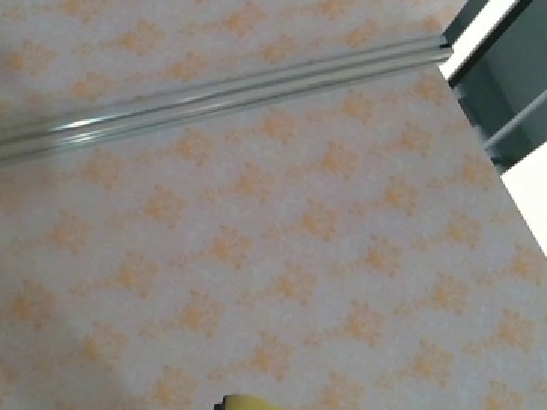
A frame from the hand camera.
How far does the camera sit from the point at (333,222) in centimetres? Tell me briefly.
78 cm.
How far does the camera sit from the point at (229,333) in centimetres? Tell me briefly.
70 cm.
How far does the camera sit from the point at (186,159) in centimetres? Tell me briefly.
77 cm.
